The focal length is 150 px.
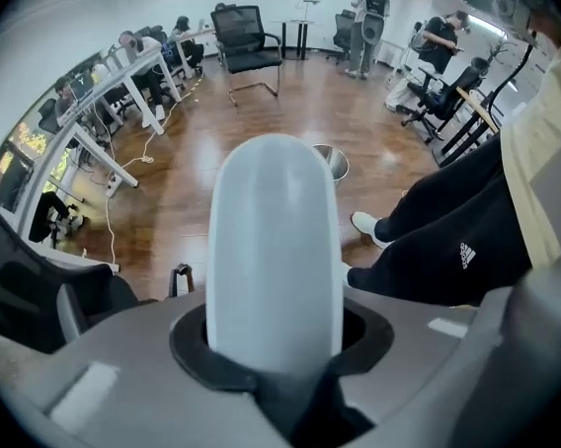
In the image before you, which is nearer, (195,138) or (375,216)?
(375,216)

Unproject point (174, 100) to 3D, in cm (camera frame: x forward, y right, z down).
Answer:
(134.2, -143.2, -162.0)

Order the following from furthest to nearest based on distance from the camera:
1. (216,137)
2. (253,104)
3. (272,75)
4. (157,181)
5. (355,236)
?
(272,75) > (253,104) > (216,137) > (157,181) > (355,236)

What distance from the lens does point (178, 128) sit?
113.1 cm

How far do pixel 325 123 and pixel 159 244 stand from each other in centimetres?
158.6

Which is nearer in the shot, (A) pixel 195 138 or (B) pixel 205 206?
(B) pixel 205 206

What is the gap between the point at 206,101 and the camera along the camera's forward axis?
50.22 inches

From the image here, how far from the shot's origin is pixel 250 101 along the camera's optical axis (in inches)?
48.94

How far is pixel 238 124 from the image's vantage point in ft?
3.656

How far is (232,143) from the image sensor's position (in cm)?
104.1

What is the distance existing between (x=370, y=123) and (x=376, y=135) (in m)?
0.184

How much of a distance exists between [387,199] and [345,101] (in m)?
1.267

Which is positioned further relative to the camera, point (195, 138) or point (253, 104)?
point (253, 104)

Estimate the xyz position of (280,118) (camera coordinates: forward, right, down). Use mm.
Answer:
(1135, 4, -929)

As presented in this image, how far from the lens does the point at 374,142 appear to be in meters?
1.068

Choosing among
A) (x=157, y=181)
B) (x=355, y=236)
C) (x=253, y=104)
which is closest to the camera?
(x=355, y=236)

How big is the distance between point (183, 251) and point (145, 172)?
0.848m

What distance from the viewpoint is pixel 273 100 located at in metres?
1.244

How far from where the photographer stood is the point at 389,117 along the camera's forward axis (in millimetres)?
1218

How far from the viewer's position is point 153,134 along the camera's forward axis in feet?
3.693

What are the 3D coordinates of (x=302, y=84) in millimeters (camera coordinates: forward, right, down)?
(1385, 278, -1720)

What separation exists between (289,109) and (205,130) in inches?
32.11

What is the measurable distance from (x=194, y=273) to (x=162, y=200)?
57.8 cm
